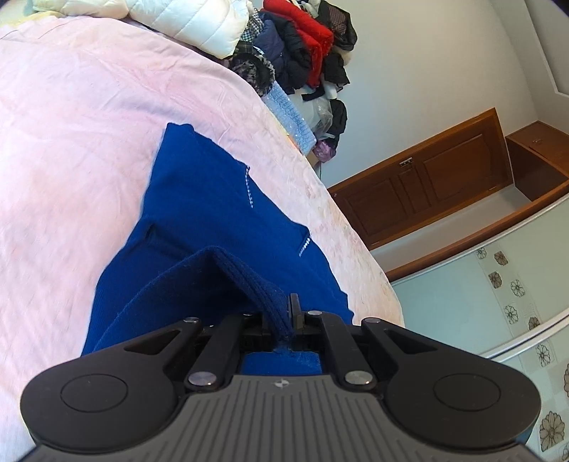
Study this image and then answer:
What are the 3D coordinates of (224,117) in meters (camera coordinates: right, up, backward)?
(-0.098, 0.204, -0.420)

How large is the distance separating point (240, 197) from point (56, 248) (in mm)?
266

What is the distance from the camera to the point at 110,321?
0.164 metres

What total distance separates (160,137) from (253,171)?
189 millimetres

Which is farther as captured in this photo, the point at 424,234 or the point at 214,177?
the point at 424,234

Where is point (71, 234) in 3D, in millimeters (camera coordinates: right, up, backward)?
(-163, 2, -160)

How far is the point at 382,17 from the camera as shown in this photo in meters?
1.534

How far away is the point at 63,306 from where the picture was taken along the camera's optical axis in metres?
0.137

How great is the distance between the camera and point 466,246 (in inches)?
58.04

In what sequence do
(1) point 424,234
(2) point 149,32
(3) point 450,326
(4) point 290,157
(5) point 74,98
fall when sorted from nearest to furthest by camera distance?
(5) point 74,98
(2) point 149,32
(4) point 290,157
(3) point 450,326
(1) point 424,234

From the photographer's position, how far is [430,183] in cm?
236.7

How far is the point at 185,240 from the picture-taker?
0.840ft

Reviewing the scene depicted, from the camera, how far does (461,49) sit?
1.492 metres

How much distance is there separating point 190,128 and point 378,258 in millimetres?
2839

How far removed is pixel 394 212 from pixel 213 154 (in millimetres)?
2629

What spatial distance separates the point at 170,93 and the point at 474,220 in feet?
9.617

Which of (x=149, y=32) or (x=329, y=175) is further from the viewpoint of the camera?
(x=329, y=175)

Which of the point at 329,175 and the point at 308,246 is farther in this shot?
the point at 329,175

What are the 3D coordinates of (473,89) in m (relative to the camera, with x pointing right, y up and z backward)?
(1.779, 1.364, -1.699)

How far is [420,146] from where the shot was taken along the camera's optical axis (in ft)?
7.150

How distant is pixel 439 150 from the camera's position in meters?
2.151

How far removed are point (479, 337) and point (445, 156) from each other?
1.829 meters

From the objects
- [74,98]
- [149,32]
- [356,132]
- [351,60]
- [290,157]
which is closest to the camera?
[74,98]
